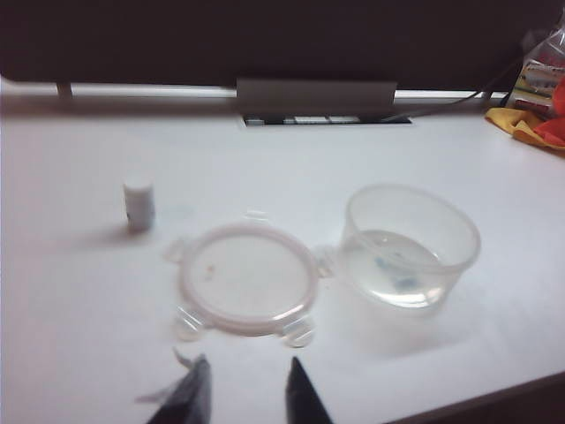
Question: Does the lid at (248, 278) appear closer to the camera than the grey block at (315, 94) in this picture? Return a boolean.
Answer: true

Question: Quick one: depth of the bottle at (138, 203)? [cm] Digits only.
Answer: 47.5

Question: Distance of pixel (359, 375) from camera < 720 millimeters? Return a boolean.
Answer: true

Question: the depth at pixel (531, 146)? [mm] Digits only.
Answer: 872

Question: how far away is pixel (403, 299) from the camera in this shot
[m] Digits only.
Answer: 0.465

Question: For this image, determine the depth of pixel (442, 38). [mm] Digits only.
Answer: 878

